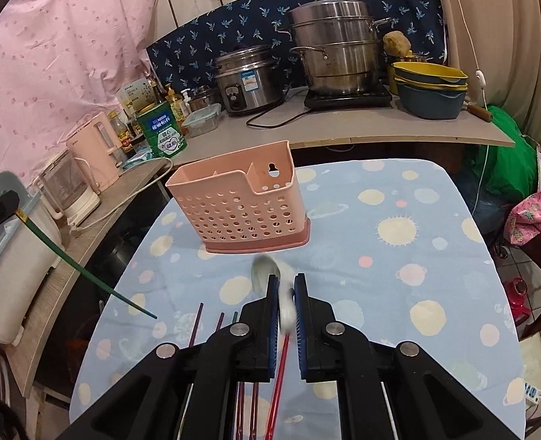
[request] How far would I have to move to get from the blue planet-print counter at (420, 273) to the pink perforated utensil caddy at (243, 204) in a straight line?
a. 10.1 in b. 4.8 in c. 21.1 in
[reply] a
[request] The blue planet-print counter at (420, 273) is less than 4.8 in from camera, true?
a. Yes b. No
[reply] b
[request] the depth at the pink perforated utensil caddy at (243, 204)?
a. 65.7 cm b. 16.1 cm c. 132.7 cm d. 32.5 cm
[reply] d
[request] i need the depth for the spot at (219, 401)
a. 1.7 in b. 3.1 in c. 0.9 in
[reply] a
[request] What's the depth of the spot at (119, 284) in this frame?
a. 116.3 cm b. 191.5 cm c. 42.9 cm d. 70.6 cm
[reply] c
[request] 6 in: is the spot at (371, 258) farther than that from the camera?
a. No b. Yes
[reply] b
